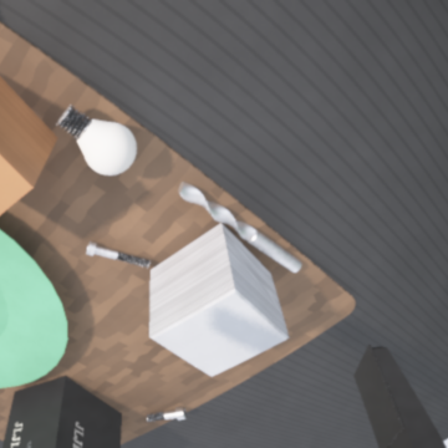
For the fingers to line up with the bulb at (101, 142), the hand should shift 1.2 in to the left.
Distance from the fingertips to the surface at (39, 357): 8.3 in.
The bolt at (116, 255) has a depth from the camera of 9.0 in.
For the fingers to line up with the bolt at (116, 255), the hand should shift 1.2 in to the left.
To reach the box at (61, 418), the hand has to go left.
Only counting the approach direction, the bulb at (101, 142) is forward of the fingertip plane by 3.9 in.
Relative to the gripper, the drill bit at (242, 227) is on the right.
